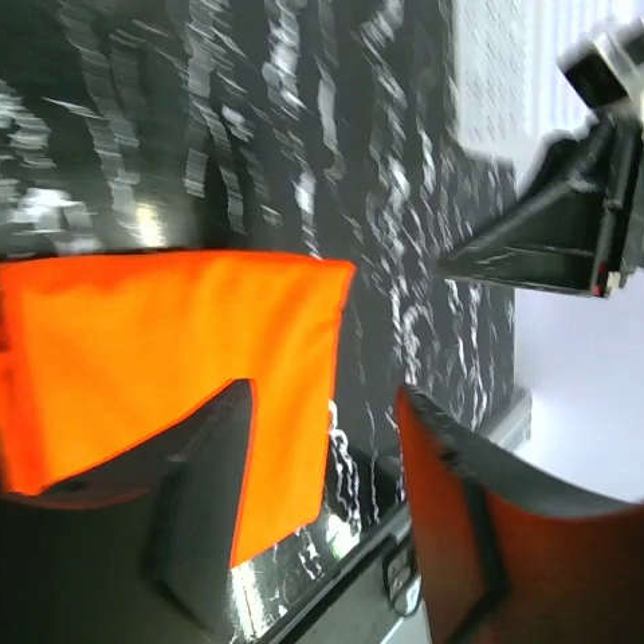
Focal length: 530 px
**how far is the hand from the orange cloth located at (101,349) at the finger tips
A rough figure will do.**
Approximately 17 centimetres.

